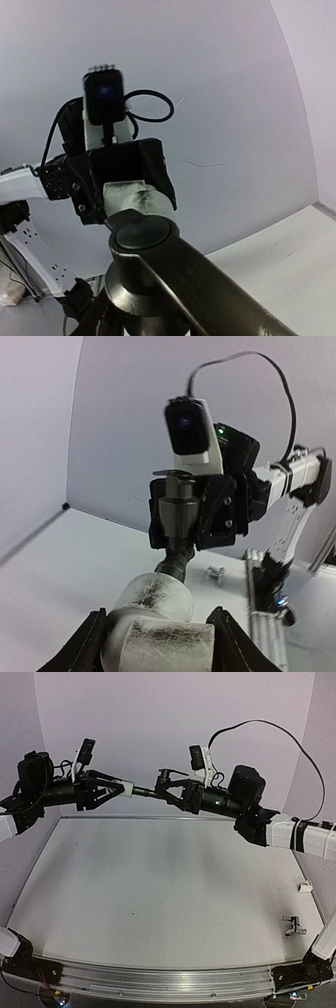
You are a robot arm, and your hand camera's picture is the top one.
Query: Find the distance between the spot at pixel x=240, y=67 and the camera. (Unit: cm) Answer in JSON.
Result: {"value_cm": 60.2}
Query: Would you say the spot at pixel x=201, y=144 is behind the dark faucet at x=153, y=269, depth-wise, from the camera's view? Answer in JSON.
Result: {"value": true}
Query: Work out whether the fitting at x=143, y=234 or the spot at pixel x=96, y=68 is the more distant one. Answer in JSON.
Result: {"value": "spot at pixel x=96, y=68"}
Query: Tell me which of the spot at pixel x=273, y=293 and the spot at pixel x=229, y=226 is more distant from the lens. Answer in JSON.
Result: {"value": "spot at pixel x=229, y=226"}
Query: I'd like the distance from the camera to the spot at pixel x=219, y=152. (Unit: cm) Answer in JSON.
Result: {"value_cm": 65.4}
